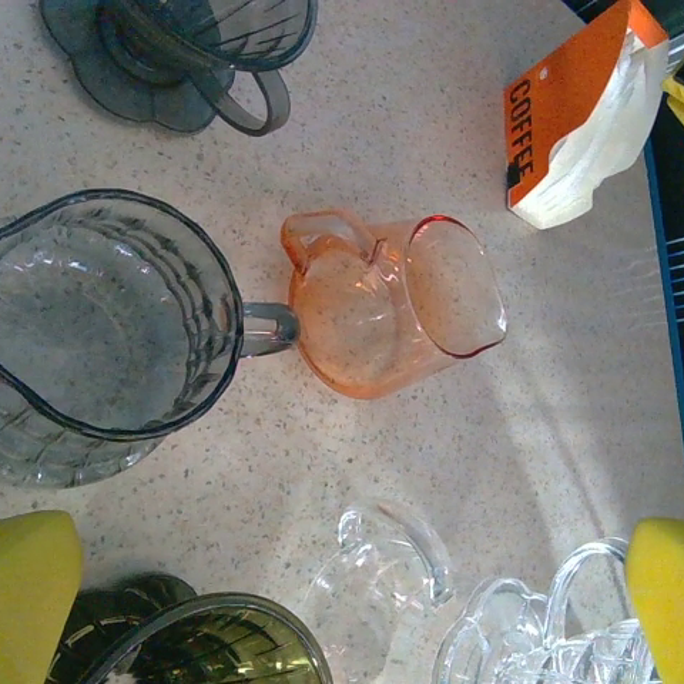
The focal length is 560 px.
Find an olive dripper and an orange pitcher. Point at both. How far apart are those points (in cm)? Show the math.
Olive dripper: at (194, 649), depth ≈ 21.4 cm
Orange pitcher: at (385, 307), depth ≈ 27.3 cm
Gap across the image ≈ 15.8 cm
Depth gap = 27.3 − 21.4 = 5.9 cm
Distance = √(gap across the image² + depth gap²) = √(15.8² + 5.9²) = 16.9 cm
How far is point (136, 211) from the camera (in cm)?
18.2
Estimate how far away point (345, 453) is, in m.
0.332
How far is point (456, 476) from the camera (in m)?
0.393
